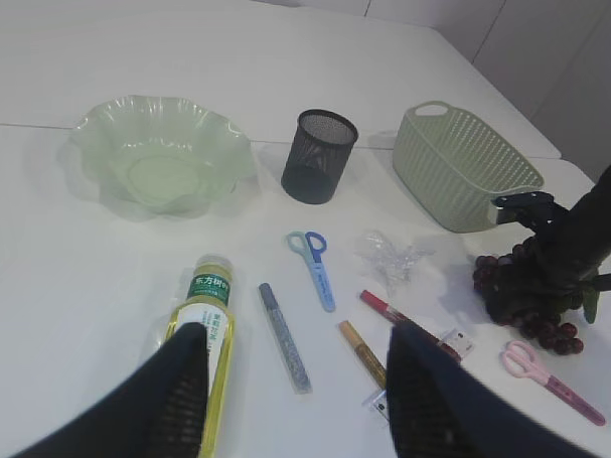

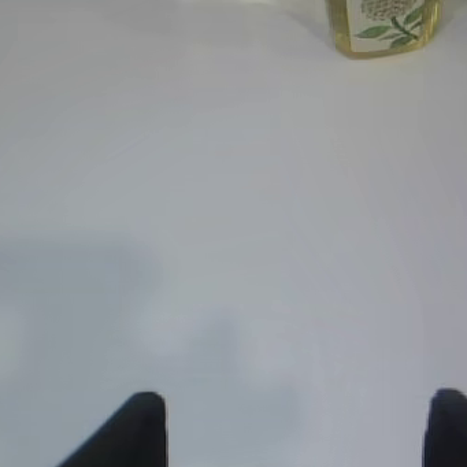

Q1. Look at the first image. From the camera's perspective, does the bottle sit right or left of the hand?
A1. Left

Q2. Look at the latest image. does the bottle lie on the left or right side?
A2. Right

